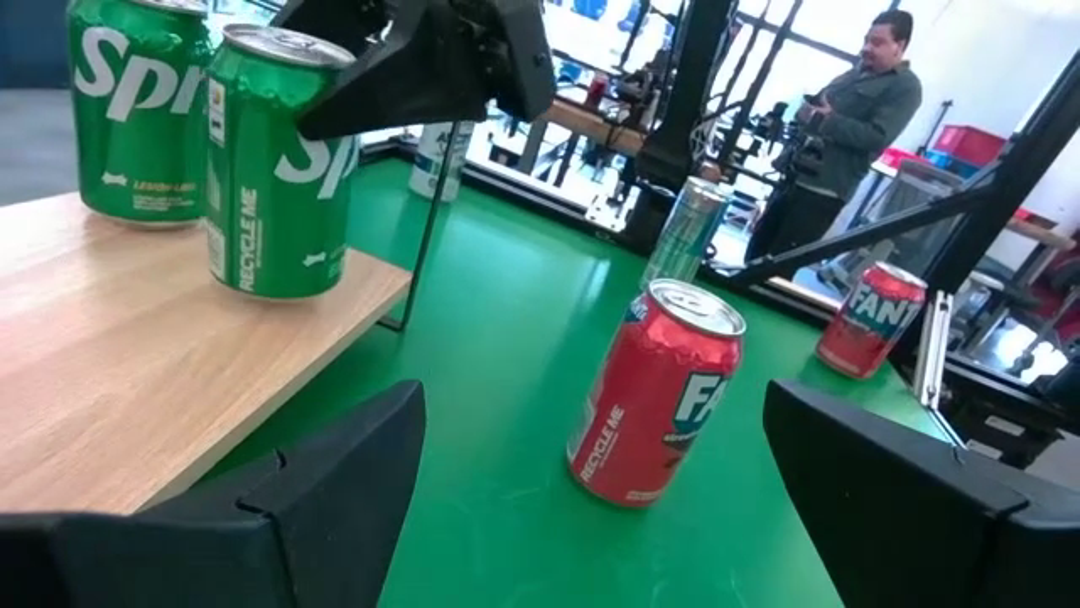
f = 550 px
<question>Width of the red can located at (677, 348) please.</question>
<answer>6.3 centimeters</answer>
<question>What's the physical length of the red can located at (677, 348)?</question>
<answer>13.5 centimeters</answer>
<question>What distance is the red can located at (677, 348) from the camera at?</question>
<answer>28.0 centimeters</answer>
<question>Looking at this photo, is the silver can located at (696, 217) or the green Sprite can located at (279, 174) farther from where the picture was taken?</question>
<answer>the silver can</answer>
